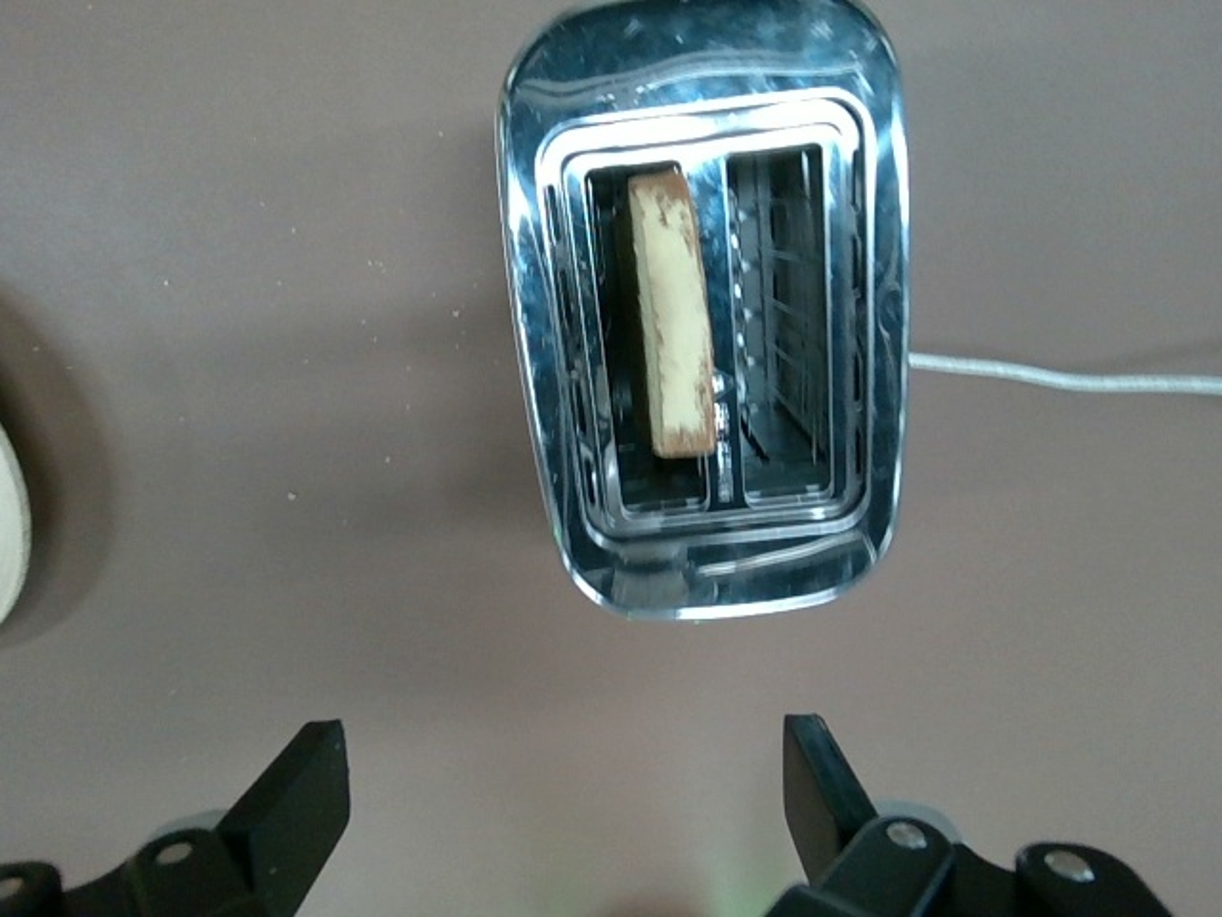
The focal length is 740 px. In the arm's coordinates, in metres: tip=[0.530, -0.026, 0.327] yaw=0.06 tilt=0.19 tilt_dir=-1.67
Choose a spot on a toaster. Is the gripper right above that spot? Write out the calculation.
Toaster: at (554, 480)
Where the gripper would land: (596, 490)
Error right in the image ~ -0.018 m
Error up in the image ~ 0.004 m
Image right, in the arm's axes = (cos(yaw), sin(yaw)) = (cos(0.06), sin(0.06)) = (0.998, 0.060)
Image up, in the arm's axes = (-sin(yaw), cos(yaw)) = (-0.060, 0.998)
Move = error right * image right + error up * image up = -0.018 * (0.998, 0.060) + 0.004 * (-0.060, 0.998) = (-0.018, 0.003) m
New position = tip + move = (0.530, -0.026) + (-0.018, 0.003) = (0.512, -0.023) m
Distance to move = sqrt((-0.018)**2 + 0.003**2) = 0.018 m
Lined up (within 0.02 m)? 0.018 < 0.02, so yes
